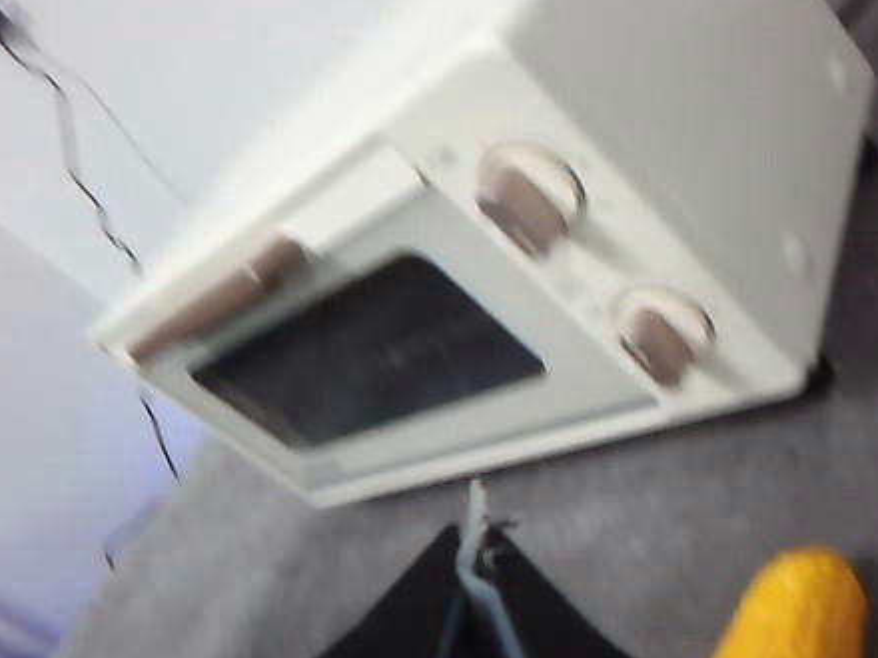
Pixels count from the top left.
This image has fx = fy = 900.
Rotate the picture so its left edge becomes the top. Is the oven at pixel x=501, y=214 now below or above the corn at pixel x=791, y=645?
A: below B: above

B

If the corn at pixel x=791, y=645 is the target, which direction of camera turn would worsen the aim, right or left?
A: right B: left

B

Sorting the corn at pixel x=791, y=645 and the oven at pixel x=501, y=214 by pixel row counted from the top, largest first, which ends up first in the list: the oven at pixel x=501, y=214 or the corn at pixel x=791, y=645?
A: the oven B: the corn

B

